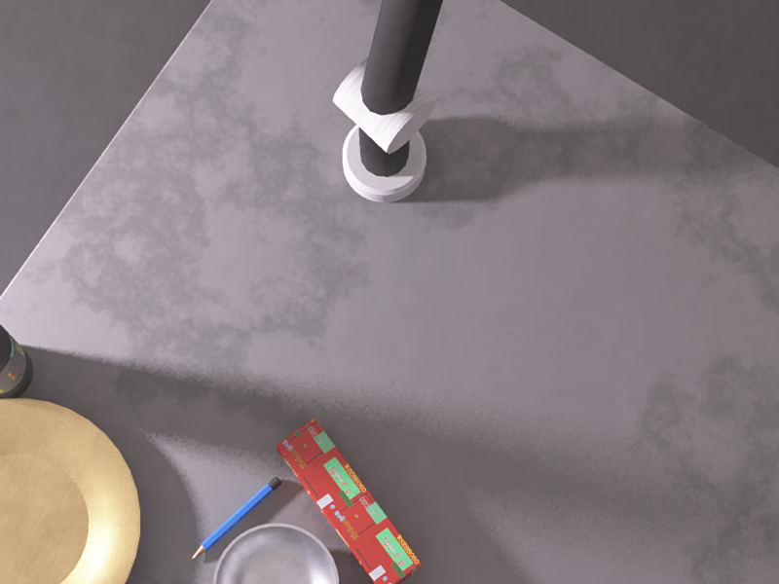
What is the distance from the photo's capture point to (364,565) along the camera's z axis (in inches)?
73.22

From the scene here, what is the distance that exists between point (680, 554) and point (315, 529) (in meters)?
0.36

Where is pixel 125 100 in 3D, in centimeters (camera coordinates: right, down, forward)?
(-36.2, -26.2, 266.3)

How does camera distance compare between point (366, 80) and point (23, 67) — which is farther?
point (23, 67)

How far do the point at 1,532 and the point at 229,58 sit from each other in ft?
1.75

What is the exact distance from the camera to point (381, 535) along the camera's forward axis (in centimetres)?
186.6

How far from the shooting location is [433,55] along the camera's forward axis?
201.3 cm

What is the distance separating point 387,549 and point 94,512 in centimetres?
28.9

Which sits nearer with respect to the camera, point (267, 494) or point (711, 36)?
point (267, 494)

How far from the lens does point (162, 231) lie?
6.467 feet

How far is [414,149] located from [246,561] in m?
0.44

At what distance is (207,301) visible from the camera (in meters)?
1.96

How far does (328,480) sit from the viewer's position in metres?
1.88

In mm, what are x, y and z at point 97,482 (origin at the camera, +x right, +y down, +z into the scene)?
(-285, 186, 1904)

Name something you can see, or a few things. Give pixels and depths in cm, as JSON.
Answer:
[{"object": "box", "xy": [349, 505], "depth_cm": 187.3}]

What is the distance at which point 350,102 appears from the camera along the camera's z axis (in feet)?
5.83

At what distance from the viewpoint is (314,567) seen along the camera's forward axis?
6.193ft

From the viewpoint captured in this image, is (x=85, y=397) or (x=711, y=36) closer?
(x=85, y=397)
